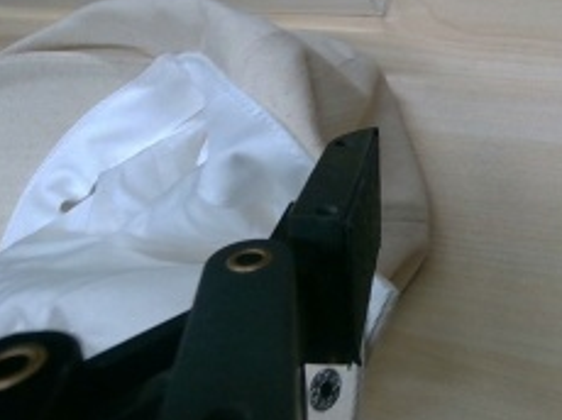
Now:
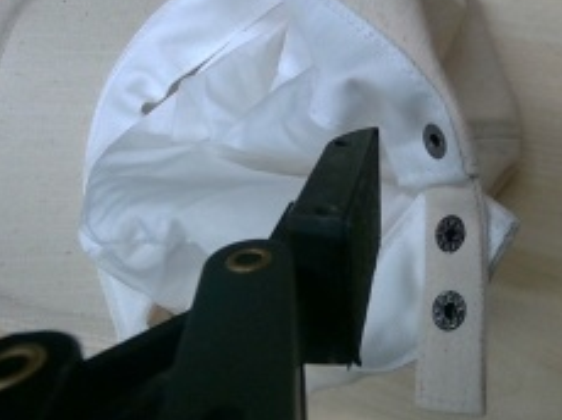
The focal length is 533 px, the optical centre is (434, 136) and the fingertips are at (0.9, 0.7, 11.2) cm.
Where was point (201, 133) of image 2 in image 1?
[113, 225]
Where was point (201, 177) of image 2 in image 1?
[99, 266]
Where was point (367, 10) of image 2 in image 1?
[259, 93]
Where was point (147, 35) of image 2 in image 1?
[77, 134]
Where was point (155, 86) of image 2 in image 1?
[78, 184]
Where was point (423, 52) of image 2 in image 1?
[304, 127]
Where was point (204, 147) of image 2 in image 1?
[112, 239]
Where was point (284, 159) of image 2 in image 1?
[186, 245]
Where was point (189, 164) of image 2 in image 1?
[93, 256]
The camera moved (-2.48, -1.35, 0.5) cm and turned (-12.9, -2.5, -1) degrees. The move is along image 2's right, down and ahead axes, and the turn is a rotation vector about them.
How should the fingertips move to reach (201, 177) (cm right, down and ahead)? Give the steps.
Same point in image 1: (99, 266)
Lens distortion: small
Corrected for the turn = (99, 266) rotated by (12.9, 2.5, 1) degrees = (138, 136)
Parallax in x = 138 − 201 = -63 px
Pixels from centre = 138 − 434 = -296 px
Depth = (focal length × move right − pixels from centre × move ahead) / parallax = (533 × (-2.48) − (-296) × 0.5) / (-63) = (-1321.84 − (-148)) / (-63) = -1173.84 / (-63) = 18.6 cm
Right of the camera = (x − centre x) × depth / focal length = (201 − 434) × 18.6 / 533 = -8.1 cm
Down from the camera = (y − centre y) × depth / focal length = (177 − 136) × 18.6 / 533 = 1.4 cm
From the fingertips = (right, down, depth) − fingertips = (-8.1, 1.4, 18.6) − (0.9, 0.7, 11.2) = (-9.0, 0.7, 7.4) cm
Would closing now pinch that exact spot? no
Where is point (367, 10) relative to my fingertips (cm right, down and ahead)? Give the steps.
Same point in image 1: (259, 93)
Lens distortion: small
Corrected for the turn = (259, 93) rotated by (12.9, 2.5, 1) degrees = (279, -34)
Parallax in x = 279 − 367 = -88 px
Pixels from centre = 279 − 434 = -155 px
Depth = (focal length × move right − pixels from centre × move ahead) / parallax = (533 × (-2.48) − (-155) × 0.5) / (-88) = (-1321.84 − (-77.5)) / (-88) = -1244.34 / (-88) = 14.1 cm
Right of the camera = (x − centre x) × depth / focal length = (367 − 434) × 14.1 / 533 = -1.8 cm
Down from the camera = (y − centre y) × depth / focal length = (10 − 136) × 14.1 / 533 = -3.3 cm
From the fingertips = (right, down, depth) − fingertips = (-1.8, -3.3, 14.1) − (0.9, 0.7, 11.2) = (-2.7, -4.0, 2.9) cm
Would closing now pinch that exact spot? no
